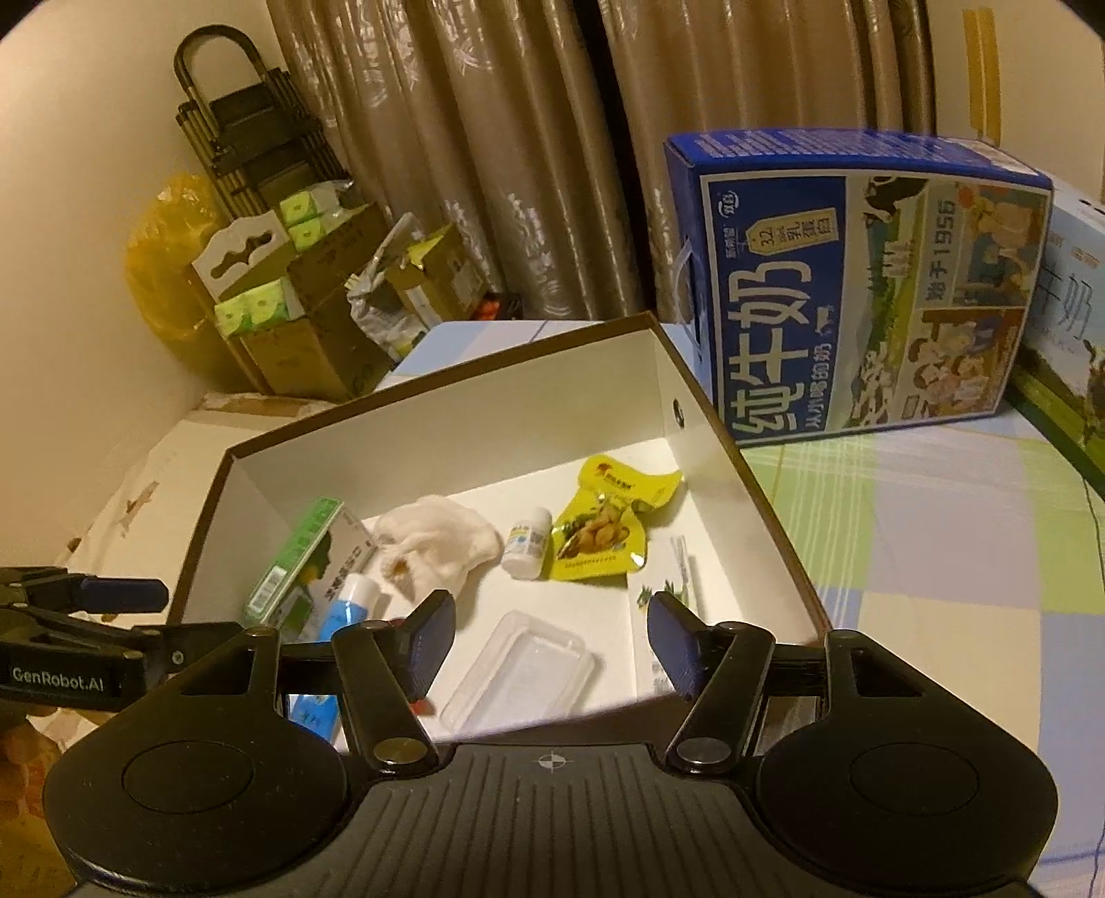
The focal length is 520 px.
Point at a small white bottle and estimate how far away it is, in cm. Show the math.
Pixel: (526, 543)
Edges: (518, 580), (536, 508)
Size in the image = √((536 - 518)² + (580 - 508)²) = 74 px
True size ≈ 5.2 cm
Depth = focal length · true size / size in the image = 520 · 5.2 / 74 = 36.5 cm
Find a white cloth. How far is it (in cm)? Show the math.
Pixel: (442, 535)
Edges: (395, 507), (464, 585)
Size in the image = √((464 - 395)² + (585 - 507)²) = 104 px
True size ≈ 7.1 cm
Depth = focal length · true size / size in the image = 520 · 7.1 / 104 = 35.5 cm
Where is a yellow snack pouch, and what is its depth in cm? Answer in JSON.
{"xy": [608, 528], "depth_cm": 33.8}
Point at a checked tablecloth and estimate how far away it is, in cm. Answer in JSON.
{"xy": [931, 552], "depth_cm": 28.5}
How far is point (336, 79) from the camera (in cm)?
126.1
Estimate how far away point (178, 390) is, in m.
1.37
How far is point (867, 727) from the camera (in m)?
0.06
